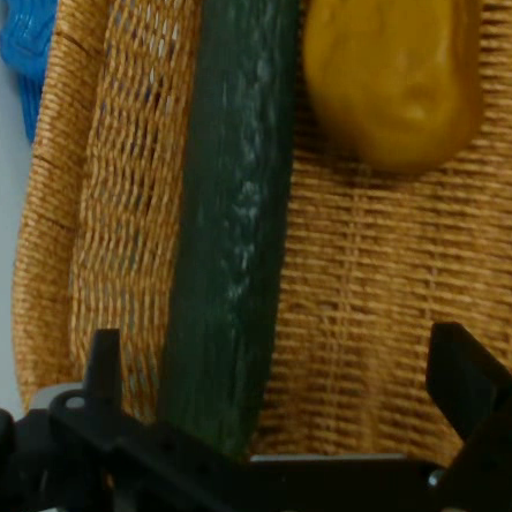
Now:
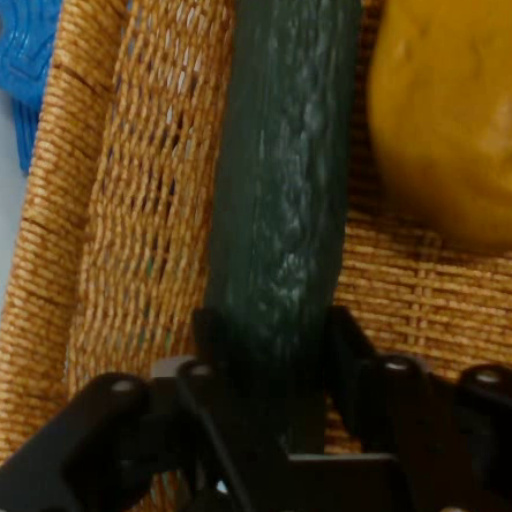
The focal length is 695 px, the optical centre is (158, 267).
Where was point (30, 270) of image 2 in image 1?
[40, 197]
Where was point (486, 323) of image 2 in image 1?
[405, 234]
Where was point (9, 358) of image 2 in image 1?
[25, 267]
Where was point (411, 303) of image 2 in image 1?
[347, 223]
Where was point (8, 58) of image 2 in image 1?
[14, 37]
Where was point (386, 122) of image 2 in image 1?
[317, 71]
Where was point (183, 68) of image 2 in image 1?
[163, 36]
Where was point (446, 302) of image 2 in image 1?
[375, 220]
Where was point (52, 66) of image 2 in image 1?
[54, 35]
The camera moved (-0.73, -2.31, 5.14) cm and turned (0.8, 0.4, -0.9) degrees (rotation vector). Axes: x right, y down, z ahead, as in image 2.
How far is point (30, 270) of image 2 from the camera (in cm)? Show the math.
Same point in image 1: (40, 197)
Lens distortion: small
Without the rotation = (40, 197) rotated by (-0.8, -0.4, 0.9) degrees = (36, 205)
Disparity in y = 205 - 270 = -65 px
Pixels from centre = 205 - 267 = -62 px
Depth = (focal length * move down - pixels from centre * move ahead) / disparity = (695 * (-2.31) - (-62) * 5.14) / (-65) = (-1605.45 - (-318.68)) / (-65) = -1286.77 / (-65) = 19.8 cm
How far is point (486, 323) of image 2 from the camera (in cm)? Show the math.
Same point in image 1: (405, 234)
Lens distortion: small
Without the rotation = (405, 234) rotated by (-0.8, -0.4, 0.9) degrees = (400, 248)
Disparity in x = 400 - 486 = -86 px
Pixels from centre = 400 - 158 = 242 px
Depth = (focal length * move right - pixels from centre * move ahead) / disparity = (695 * (-0.73) - 242 * 5.14) / (-86) = (-507.35 - 1243.88) / (-86) = -1751.23 / (-86) = 20.4 cm
